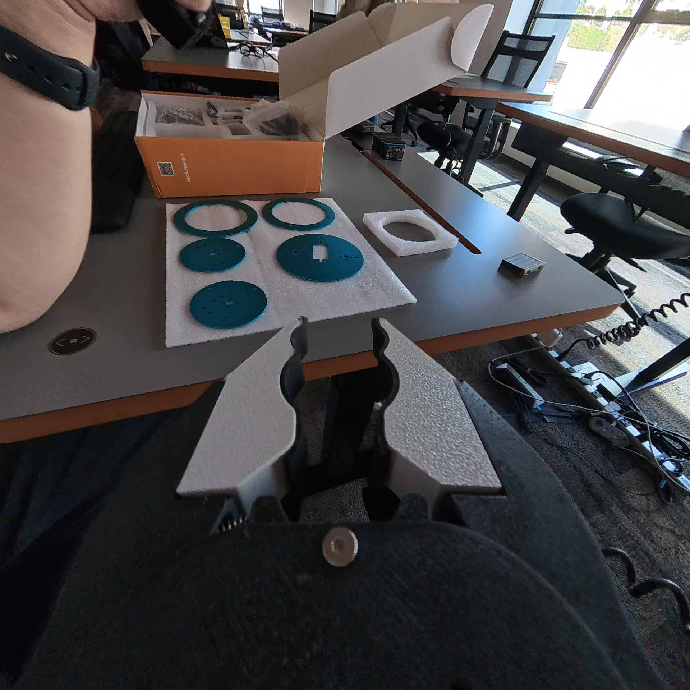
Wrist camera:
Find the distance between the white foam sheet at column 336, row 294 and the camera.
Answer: 35.2 cm
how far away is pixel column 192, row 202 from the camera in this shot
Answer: 48.0 cm
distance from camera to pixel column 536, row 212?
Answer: 249.8 cm
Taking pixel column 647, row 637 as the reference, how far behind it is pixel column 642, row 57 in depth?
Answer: 175.2 cm
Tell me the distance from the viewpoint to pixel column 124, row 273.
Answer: 34.2 cm
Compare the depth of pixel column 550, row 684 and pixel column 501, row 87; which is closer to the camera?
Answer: Pixel column 550, row 684
